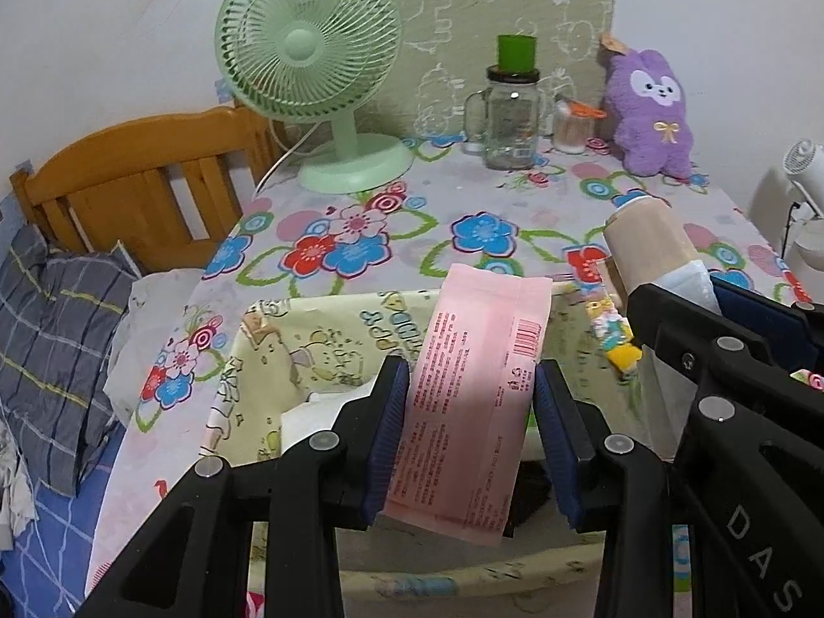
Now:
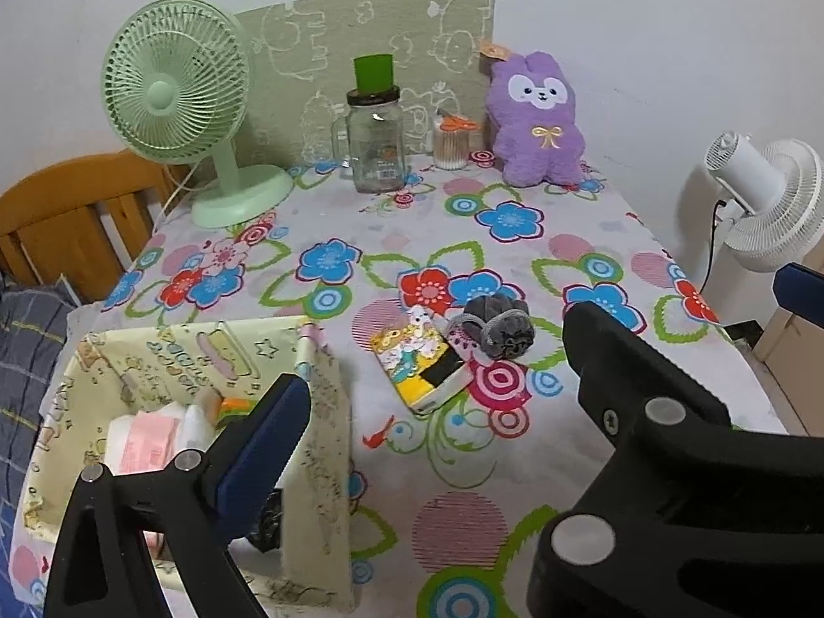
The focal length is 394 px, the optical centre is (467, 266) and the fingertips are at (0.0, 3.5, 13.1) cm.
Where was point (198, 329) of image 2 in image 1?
[440, 294]
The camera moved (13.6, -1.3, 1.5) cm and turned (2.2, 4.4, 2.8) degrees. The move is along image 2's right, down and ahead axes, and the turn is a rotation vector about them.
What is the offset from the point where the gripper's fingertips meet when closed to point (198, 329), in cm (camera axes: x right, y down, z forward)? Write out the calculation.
Same point in image 1: (440, 294)
Lens distortion: too large to triangulate
Depth ≈ 19.8 cm
Right of the camera ≈ -16.5 cm
Down from the camera ≈ 3.9 cm
From the fingertips = (right, down, depth) − fingertips = (-16.5, 3.9, 19.8) − (0.0, 3.5, 13.1) = (-16.5, 0.4, 6.7) cm
Is that point where the fingertips would close? no
